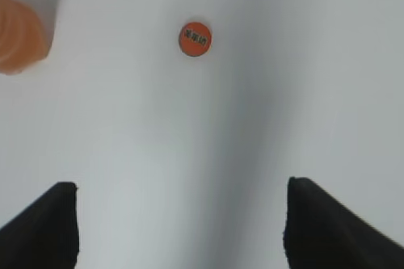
Measure how far the cap at <195, 38> is from the gripper's fingertips. In centimetres, please. -> About 25.1 centimetres
